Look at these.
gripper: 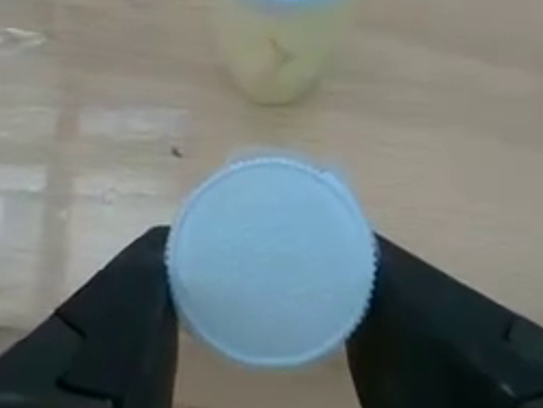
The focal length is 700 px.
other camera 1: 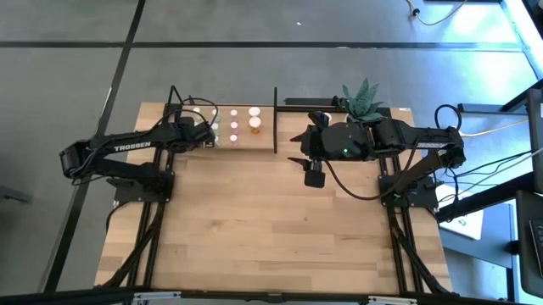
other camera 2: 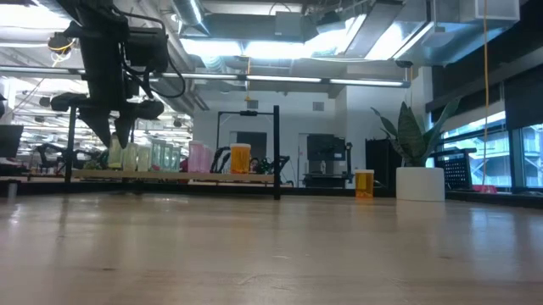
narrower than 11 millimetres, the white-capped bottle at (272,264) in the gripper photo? No.
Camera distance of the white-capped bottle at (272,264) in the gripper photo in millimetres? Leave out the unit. 89
